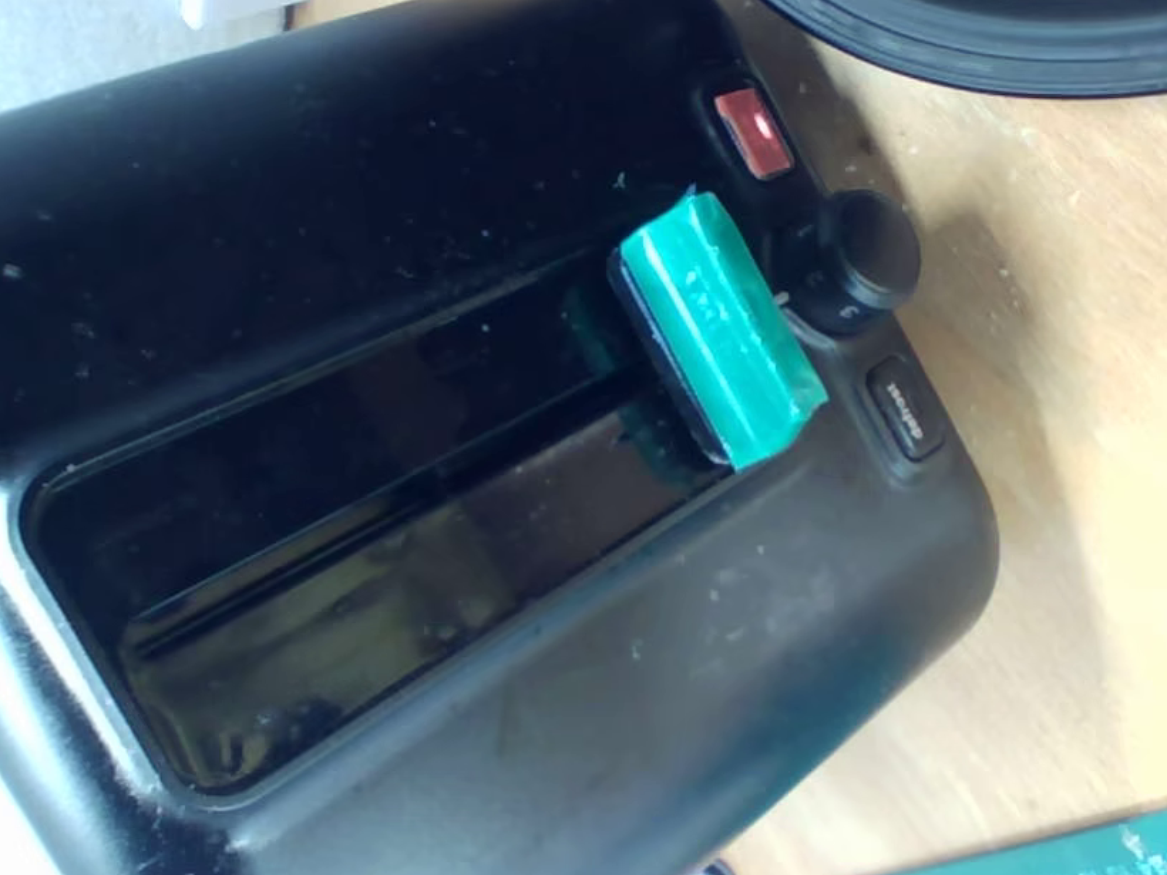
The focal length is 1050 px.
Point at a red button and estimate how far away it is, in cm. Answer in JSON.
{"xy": [752, 133], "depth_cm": 28.4}
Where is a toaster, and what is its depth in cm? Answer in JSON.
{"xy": [340, 521], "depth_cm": 20.0}
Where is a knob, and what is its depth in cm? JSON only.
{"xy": [864, 249], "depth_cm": 26.8}
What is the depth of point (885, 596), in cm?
27.4
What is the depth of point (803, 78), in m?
0.329
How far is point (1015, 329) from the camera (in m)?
0.311
